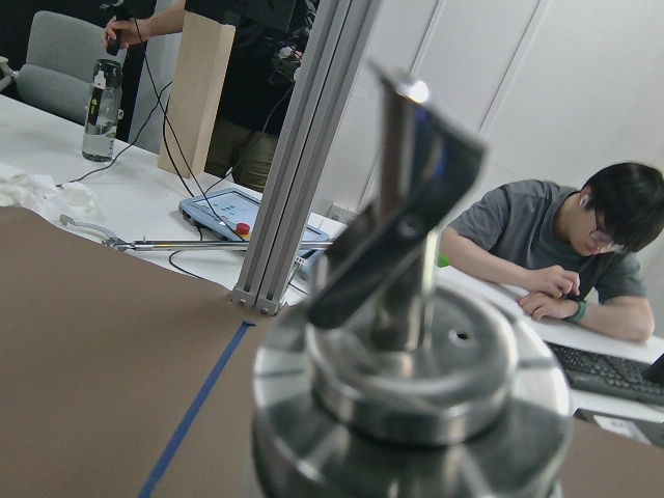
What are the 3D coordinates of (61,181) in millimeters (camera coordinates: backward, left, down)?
(-1037, 588, -144)

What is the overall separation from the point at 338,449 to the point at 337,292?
0.157ft

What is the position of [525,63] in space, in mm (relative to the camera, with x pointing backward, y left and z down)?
(-2237, -897, -858)

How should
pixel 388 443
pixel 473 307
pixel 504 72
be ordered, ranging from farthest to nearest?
pixel 504 72, pixel 473 307, pixel 388 443

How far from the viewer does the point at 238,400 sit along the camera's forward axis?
19.85 inches

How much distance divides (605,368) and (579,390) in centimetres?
12.5

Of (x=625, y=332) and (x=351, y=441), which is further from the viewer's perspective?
(x=625, y=332)

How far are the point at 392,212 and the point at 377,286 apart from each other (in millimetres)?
25

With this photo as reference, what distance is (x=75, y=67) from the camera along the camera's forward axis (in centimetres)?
221.5

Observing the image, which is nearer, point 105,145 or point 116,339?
point 116,339

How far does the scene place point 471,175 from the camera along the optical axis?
0.423ft

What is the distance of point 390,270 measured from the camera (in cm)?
14.5

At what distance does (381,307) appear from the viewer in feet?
0.51

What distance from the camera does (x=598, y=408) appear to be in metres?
0.91

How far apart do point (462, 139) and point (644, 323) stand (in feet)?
4.48

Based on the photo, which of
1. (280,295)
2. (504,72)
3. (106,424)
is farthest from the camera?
(504,72)

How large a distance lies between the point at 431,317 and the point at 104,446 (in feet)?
1.20

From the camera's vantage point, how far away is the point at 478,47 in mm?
2243

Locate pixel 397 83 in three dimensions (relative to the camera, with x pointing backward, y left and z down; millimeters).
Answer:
(-130, -17, -44)

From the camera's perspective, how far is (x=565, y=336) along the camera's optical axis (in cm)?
114.4

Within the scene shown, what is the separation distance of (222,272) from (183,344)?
0.38 metres

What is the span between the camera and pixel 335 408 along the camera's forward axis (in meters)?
0.15

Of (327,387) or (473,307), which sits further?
(473,307)
